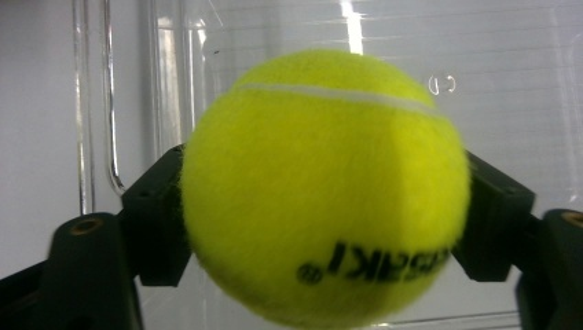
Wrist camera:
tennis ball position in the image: (323, 186)
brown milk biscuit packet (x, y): no brown milk biscuit packet visible
